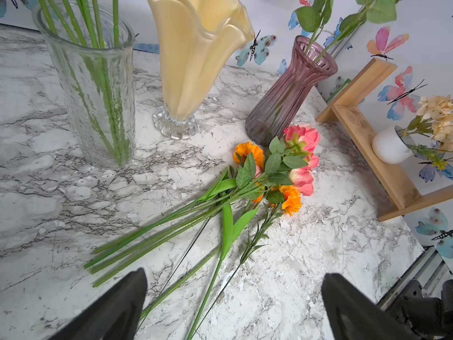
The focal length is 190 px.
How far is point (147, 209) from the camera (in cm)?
31.5
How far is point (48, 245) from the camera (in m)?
0.246
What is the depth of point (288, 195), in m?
0.377
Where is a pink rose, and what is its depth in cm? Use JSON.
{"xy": [301, 177], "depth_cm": 38.8}
